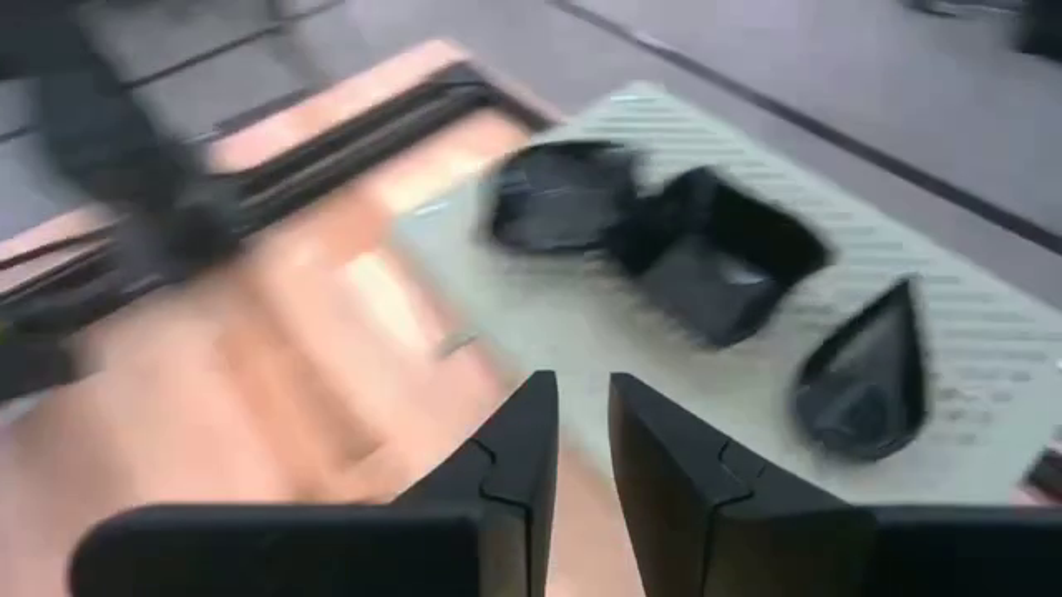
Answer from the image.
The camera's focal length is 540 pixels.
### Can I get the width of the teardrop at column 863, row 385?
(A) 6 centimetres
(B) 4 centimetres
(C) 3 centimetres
(A)

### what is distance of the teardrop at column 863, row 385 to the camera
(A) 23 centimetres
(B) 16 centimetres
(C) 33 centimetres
(A)

